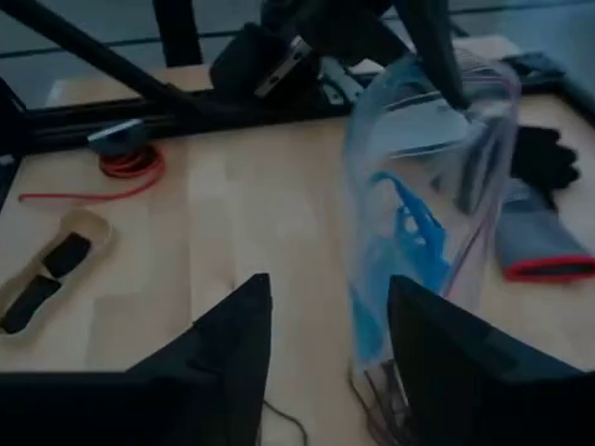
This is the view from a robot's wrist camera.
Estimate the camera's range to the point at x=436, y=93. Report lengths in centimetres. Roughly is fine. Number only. 18
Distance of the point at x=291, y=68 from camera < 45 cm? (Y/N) Y
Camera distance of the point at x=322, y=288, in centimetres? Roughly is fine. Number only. 36
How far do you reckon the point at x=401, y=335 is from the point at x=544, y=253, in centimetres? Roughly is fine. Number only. 33
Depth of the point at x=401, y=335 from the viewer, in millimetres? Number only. 93
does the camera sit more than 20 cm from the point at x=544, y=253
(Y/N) Y
